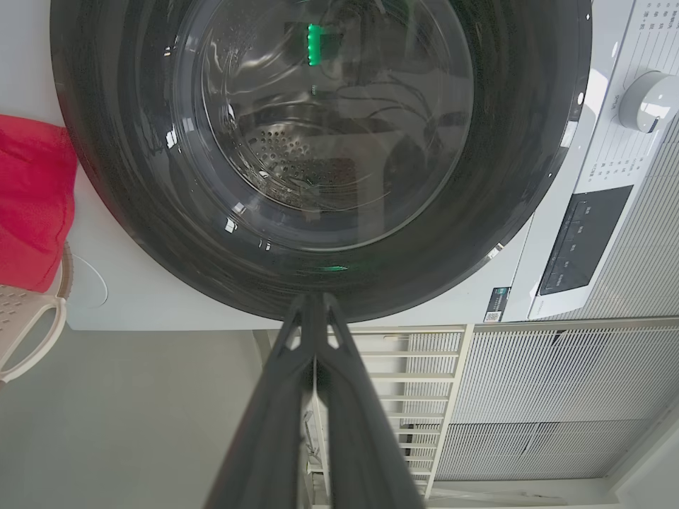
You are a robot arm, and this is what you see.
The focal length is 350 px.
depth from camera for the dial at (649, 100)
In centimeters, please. 33.9
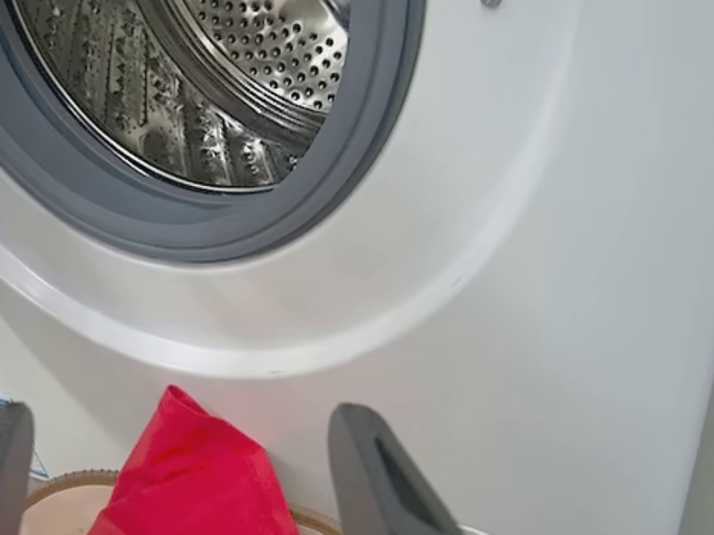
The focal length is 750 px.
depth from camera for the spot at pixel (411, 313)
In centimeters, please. 40.7
